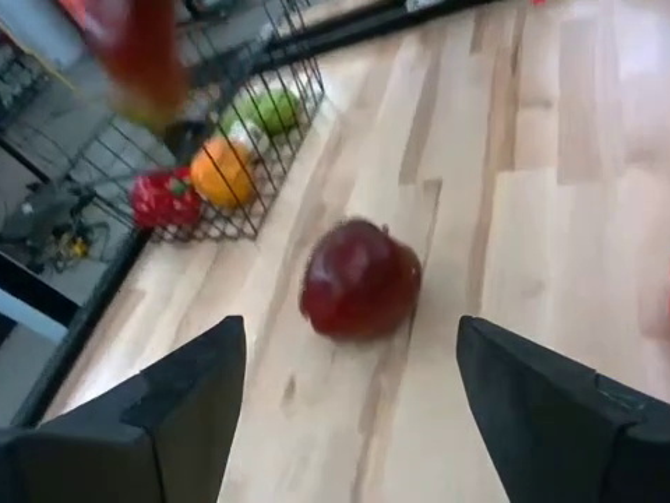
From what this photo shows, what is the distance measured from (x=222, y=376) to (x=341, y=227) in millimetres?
224

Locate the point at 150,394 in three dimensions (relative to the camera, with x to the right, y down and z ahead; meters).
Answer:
(-0.028, 0.021, 0.066)

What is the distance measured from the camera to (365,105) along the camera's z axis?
20.42 inches

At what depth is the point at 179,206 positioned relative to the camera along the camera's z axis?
0.485 metres

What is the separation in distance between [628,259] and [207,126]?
1.715ft

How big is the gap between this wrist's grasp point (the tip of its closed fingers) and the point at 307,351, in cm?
24.3

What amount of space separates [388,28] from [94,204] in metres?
2.809

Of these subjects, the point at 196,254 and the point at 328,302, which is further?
the point at 196,254

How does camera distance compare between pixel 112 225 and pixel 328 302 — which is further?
pixel 112 225

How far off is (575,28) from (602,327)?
0.317 meters

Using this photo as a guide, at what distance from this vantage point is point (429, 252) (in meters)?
0.353

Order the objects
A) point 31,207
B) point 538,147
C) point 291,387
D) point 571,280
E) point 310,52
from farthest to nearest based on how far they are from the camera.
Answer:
point 31,207, point 310,52, point 538,147, point 291,387, point 571,280

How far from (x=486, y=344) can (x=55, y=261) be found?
3053mm

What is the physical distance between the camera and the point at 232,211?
506 mm

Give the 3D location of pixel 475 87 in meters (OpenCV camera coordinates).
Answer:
(0.137, -0.161, 0.452)

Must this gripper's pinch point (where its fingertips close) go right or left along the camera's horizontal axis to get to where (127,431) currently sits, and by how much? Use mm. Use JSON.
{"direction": "left", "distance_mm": 31}

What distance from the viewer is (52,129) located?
4215mm

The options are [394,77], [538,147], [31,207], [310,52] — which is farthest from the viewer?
[31,207]

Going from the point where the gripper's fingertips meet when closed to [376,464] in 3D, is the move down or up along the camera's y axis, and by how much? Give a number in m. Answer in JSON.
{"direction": "down", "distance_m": 0.108}

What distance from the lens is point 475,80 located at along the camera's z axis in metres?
0.458

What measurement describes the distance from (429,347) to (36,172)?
3685mm

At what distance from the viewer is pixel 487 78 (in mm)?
451

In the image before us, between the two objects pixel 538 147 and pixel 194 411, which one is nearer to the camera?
pixel 194 411

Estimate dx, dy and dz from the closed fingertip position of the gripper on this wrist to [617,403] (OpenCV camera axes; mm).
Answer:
(36, 2, -44)

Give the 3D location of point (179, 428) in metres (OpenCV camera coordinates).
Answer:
(-0.023, 0.026, 0.066)

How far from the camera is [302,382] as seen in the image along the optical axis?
0.331 m

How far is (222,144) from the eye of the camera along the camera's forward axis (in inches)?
19.39
